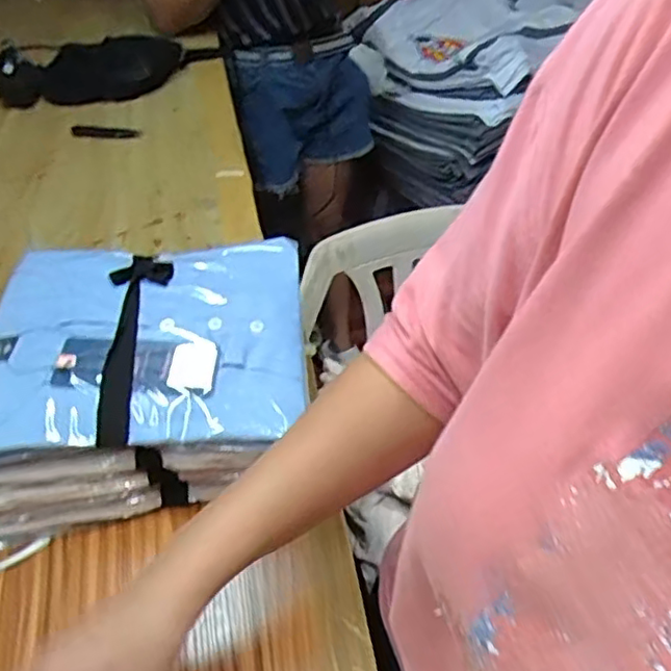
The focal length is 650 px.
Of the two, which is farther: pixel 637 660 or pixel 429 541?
pixel 429 541

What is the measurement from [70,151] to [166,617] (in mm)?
746

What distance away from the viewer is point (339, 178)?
151.2 cm

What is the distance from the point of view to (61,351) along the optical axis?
49.9 cm

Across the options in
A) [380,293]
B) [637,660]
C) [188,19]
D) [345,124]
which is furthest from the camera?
[345,124]

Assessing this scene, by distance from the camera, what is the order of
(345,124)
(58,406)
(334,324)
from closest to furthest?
(58,406)
(345,124)
(334,324)

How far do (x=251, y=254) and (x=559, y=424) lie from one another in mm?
393

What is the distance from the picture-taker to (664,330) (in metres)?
0.183

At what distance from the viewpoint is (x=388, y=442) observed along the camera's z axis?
1.267ft

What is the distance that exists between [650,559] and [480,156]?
1418mm

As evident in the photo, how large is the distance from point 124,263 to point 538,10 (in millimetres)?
1442

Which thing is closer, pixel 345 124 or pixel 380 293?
pixel 380 293

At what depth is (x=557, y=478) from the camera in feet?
0.680

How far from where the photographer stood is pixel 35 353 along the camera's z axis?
1.642ft

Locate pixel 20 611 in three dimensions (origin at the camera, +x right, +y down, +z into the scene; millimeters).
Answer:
(-234, 204, 473)

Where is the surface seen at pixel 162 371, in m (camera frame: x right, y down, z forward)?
(-0.127, 0.027, 0.481)

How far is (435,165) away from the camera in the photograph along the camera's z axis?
1537mm

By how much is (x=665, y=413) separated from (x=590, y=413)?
0.023 meters

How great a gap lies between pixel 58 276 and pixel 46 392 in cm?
12.4

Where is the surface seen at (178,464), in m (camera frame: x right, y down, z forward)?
(-0.116, 0.095, 0.478)

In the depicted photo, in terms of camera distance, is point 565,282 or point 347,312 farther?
point 347,312

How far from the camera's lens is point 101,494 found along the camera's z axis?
48.4 cm

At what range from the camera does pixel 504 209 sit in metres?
0.296
